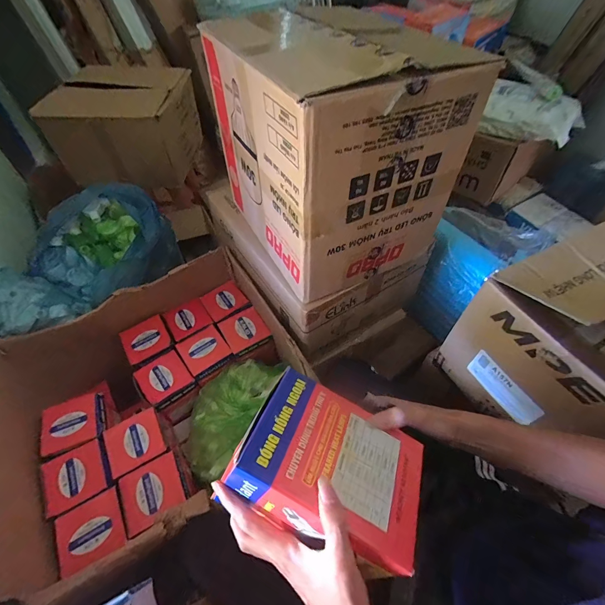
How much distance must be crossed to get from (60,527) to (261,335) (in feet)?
1.939

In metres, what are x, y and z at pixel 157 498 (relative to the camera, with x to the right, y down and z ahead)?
(-0.305, 0.413, 0.675)

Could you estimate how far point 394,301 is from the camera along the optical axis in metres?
0.880

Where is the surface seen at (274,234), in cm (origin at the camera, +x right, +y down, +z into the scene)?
(-5.7, -13.9, 65.9)

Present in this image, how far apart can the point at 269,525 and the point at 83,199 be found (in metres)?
1.139

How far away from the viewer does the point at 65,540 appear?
640mm

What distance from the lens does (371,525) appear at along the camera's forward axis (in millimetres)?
272

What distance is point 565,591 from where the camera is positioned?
31.1cm

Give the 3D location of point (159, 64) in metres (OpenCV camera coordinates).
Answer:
(-0.733, -1.224, 1.646)

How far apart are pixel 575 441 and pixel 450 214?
0.743 metres

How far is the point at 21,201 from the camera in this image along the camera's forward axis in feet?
4.475

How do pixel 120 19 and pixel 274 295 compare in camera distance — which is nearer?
pixel 274 295

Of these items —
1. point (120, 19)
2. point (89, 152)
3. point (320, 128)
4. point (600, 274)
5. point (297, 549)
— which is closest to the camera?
point (297, 549)

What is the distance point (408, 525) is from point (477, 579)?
0.156 meters

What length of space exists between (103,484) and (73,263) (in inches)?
25.52

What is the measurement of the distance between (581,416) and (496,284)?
249 millimetres

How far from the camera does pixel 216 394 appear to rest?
856 mm

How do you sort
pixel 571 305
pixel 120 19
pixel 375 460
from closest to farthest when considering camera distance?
pixel 375 460
pixel 571 305
pixel 120 19

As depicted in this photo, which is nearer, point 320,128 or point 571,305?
point 320,128

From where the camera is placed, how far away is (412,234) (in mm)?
658

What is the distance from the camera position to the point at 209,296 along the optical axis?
1.022m

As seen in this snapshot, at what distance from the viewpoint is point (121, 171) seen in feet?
3.950

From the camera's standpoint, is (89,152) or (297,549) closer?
(297,549)
